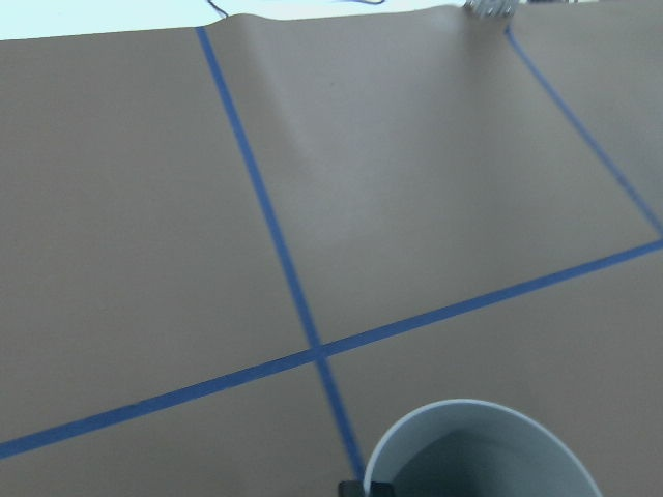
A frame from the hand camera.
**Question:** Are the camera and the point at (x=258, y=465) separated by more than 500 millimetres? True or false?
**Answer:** False.

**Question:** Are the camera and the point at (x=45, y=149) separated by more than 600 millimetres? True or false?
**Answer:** False.

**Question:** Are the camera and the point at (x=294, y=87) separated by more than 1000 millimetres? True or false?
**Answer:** False.

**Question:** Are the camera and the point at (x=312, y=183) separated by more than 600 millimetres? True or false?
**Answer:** False.

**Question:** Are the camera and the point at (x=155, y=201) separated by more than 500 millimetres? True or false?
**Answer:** False.

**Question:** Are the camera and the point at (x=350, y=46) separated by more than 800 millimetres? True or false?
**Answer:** False.

